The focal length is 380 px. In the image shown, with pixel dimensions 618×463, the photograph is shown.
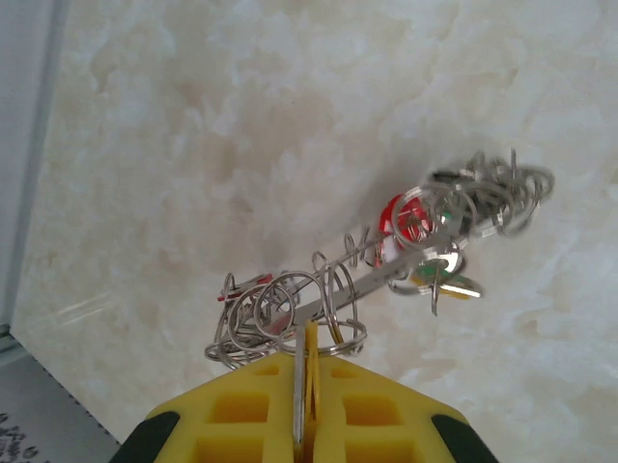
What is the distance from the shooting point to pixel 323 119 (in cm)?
25.5

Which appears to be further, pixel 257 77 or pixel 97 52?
pixel 97 52

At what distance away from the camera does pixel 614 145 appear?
0.193 m

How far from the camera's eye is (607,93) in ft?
0.623

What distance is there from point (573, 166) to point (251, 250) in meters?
0.215

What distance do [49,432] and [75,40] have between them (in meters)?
0.448

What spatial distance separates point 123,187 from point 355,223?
8.74 inches

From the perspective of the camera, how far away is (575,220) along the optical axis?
205 mm

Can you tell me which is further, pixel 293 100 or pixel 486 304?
pixel 293 100

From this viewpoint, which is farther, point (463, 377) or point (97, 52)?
point (97, 52)

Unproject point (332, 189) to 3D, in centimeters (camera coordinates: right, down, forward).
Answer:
(2.1, -3.1, 26.2)

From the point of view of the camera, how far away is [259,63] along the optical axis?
0.877ft

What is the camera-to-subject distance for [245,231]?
299 millimetres

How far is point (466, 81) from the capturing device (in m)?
0.215

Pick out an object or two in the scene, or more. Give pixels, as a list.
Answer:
- stiff keyring (386, 275)

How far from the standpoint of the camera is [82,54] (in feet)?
1.107

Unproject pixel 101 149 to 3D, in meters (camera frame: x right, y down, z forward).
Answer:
(-0.186, -0.079, 0.349)
